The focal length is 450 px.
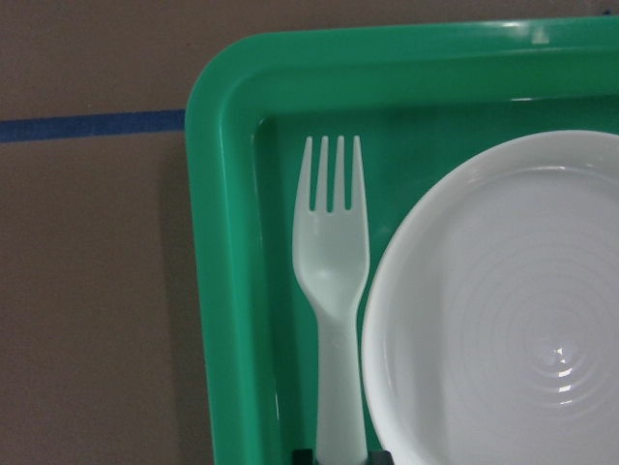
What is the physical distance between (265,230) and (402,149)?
0.072m

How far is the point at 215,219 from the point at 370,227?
7.2 centimetres

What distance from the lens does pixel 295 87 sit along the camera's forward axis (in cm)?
18.4

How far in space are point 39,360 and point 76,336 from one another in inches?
0.77

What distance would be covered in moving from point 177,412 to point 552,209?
0.193 meters

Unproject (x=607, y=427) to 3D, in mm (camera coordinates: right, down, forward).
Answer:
(137, 89, 206)

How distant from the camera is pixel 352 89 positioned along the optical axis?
0.189m

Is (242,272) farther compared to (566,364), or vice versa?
(566,364)

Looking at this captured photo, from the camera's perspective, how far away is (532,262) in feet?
0.673

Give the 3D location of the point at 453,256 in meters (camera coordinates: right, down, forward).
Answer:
(0.064, 0.009, 0.202)

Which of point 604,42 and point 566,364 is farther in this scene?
point 566,364

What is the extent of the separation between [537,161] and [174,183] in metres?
0.160

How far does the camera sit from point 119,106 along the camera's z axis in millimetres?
201

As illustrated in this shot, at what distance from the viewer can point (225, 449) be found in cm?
17.1

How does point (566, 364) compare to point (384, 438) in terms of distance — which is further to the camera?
point (566, 364)

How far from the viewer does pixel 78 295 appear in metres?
0.200

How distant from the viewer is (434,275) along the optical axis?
20.1 cm

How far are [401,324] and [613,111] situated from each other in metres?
0.141

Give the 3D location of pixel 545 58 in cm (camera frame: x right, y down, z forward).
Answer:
(9.4, -7.1, 18.0)

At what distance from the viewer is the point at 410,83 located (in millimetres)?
188

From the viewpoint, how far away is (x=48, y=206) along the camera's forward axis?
0.653ft
